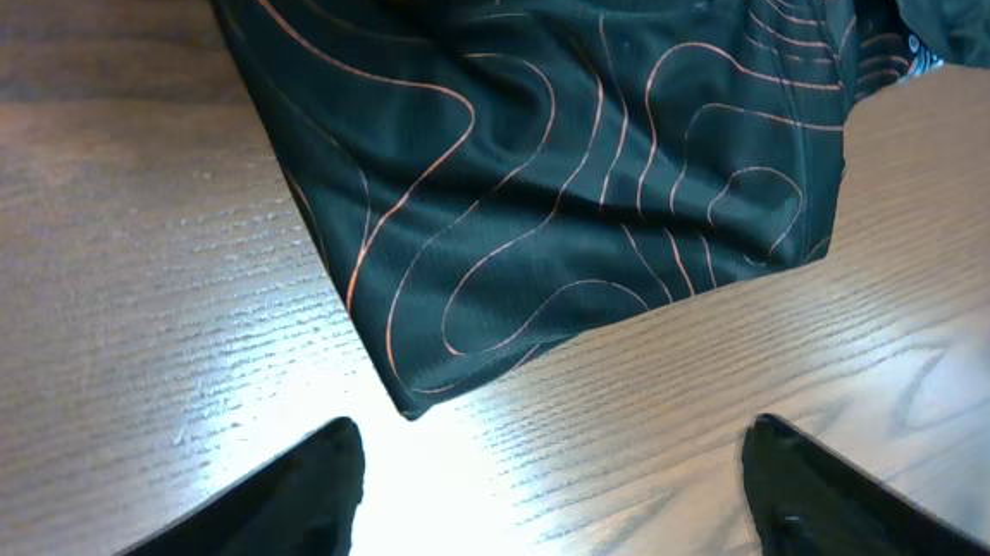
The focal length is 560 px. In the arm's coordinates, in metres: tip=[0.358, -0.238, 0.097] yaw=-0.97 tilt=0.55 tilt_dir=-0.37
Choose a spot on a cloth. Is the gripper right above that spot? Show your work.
Cloth: at (556, 102)
Going straight down, the gripper lands at: (420, 311)
Error right in the picture ≈ 0.044 m
Error up in the picture ≈ 0.066 m
Picture right, in the arm's axes = (cos(yaw), sin(yaw)) = (cos(-0.97), sin(-0.97)) = (0.565, -0.825)
Picture up, in the arm's axes = (-sin(yaw), cos(yaw)) = (0.825, 0.565)
Move = error right × picture right + error up × picture up = 0.044 × (0.565, -0.825) + 0.066 × (0.825, 0.565) = (0.079, 0.001) m
Target = tip + move = (0.358, -0.238) + (0.079, 0.001) = (0.437, -0.237) m
Length of the move = √(0.079² + 0.001²) = 0.079 m
Lined up (within 0.02 m)? 0.079 ≥ 0.02, so no
